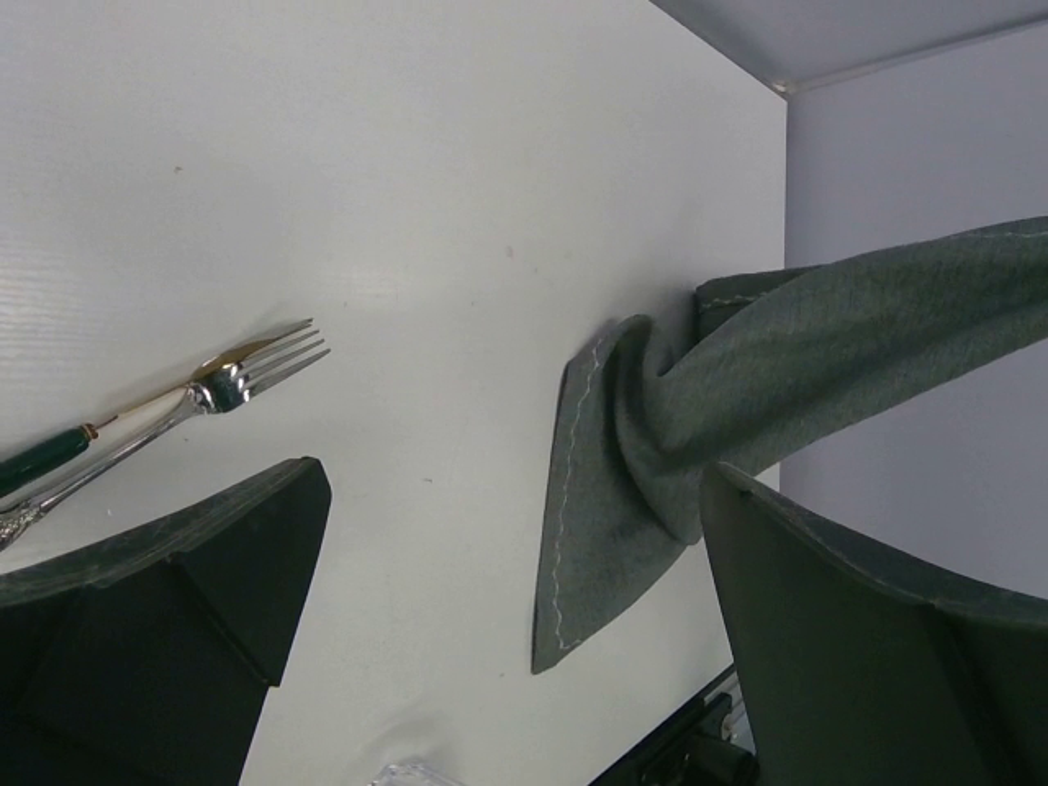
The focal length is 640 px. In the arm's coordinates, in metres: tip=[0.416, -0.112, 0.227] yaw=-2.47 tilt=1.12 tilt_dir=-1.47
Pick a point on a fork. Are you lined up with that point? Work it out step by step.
Fork: at (246, 380)
Where the gripper would land if lowered straight down: (165, 420)
Gap right in the image: about 0.037 m
Gap up in the image: about 0.019 m
Image right, in the arm's axes = (cos(yaw), sin(yaw)) = (cos(-2.47), sin(-2.47)) = (-0.783, -0.622)
Image up, in the arm's axes = (-sin(yaw), cos(yaw)) = (0.622, -0.783)
Move = gap right * image right + gap up * image up = 0.037 * (-0.783, -0.622) + 0.019 * (0.622, -0.783) = (-0.017, -0.038) m
Target = tip + move = (0.416, -0.112) + (-0.017, -0.038) = (0.399, -0.150) m
Length of the move = sqrt((-0.017)^2 + (-0.038)^2) = 0.042 m
Lined up (within 0.02 m)? 0.042 >= 0.02, so no
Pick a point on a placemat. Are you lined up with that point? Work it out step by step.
Placemat: at (623, 475)
Where the gripper would land if lowered straight down: (165, 420)
Gap right in the image: about 0.367 m
Gap up in the image: about -0.063 m
Image right, in the arm's axes = (cos(yaw), sin(yaw)) = (cos(-2.47), sin(-2.47)) = (-0.783, -0.622)
Image up, in the arm's axes = (-sin(yaw), cos(yaw)) = (0.622, -0.783)
Move = gap right * image right + gap up * image up = 0.367 * (-0.783, -0.622) + (-0.063) * (0.622, -0.783) = (-0.327, -0.179) m
Target = tip + move = (0.416, -0.112) + (-0.327, -0.179) = (0.089, -0.291) m
Length of the move = sqrt((-0.327)^2 + (-0.179)^2) = 0.373 m
Lined up (within 0.02 m)? 0.373 >= 0.02, so no
